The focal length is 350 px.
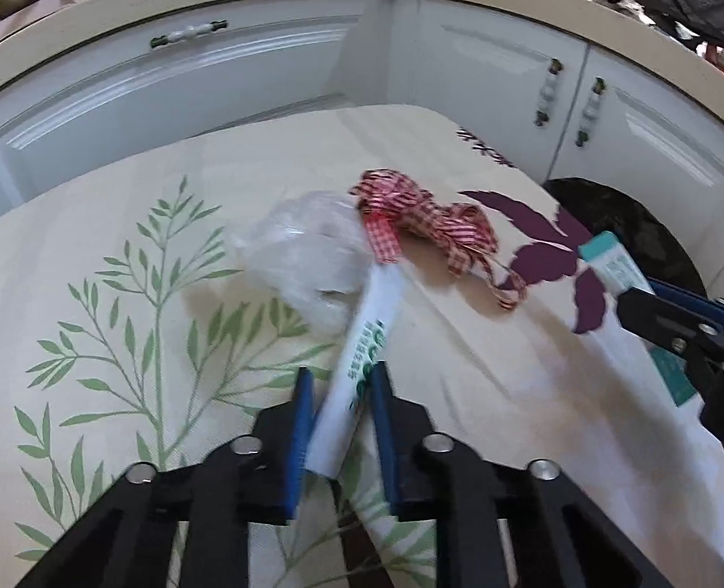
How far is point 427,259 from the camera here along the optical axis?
0.174 metres

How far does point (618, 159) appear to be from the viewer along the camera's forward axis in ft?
1.302

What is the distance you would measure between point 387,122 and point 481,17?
386 millimetres

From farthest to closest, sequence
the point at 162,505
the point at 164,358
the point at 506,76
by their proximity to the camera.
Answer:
the point at 506,76 > the point at 164,358 > the point at 162,505

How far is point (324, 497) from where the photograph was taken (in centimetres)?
10.3

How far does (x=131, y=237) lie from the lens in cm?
17.8

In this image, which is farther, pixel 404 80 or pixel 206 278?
pixel 404 80

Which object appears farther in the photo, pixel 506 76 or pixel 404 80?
pixel 404 80

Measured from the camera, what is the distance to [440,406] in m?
0.126

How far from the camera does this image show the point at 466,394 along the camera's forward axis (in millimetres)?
129

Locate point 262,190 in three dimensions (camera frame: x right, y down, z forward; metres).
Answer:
(-0.062, -0.065, 0.208)

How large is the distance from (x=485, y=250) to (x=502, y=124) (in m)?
0.493

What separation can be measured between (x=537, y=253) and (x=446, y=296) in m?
0.070

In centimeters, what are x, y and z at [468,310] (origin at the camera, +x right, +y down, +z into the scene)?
(4.9, 0.7, 15.5)

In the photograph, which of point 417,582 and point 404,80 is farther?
point 404,80

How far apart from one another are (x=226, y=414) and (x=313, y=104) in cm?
63.1

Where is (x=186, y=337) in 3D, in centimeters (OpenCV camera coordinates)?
(-7.6, 1.9, 13.8)

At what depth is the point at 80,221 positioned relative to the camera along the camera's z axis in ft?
0.614

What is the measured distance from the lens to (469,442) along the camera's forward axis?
0.383ft

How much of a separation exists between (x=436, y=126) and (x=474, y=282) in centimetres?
18.9

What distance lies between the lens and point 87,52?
0.883ft

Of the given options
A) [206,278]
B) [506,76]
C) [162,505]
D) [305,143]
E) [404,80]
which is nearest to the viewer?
[162,505]

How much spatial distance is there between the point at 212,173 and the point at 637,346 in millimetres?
288
